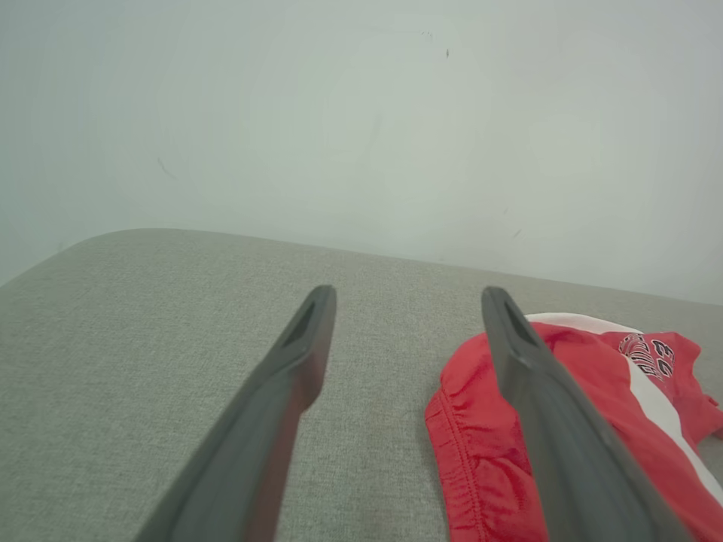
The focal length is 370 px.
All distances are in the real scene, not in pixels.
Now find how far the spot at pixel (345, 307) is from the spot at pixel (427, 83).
388 mm
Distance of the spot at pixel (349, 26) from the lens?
515 mm
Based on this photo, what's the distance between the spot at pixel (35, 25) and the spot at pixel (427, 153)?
586 mm
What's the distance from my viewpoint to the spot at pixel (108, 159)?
607 mm
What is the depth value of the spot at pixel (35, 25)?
532 mm
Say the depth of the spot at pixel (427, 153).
578 mm
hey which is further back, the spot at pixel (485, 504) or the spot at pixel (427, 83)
The spot at pixel (427, 83)
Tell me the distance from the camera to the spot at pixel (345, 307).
332 mm
